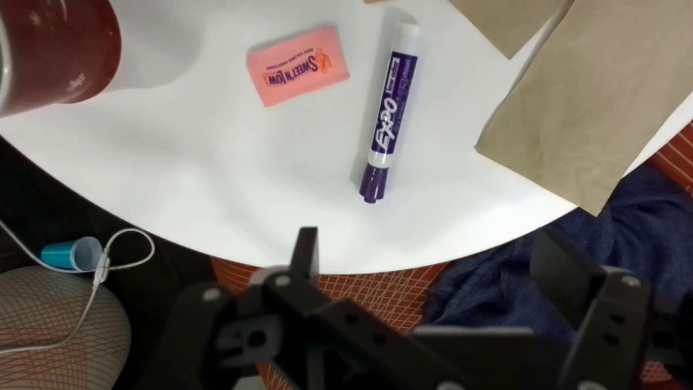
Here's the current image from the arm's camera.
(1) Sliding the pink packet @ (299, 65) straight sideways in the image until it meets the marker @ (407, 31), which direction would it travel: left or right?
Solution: right
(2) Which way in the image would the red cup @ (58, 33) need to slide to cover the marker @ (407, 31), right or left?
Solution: right
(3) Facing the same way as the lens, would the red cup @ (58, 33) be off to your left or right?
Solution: left
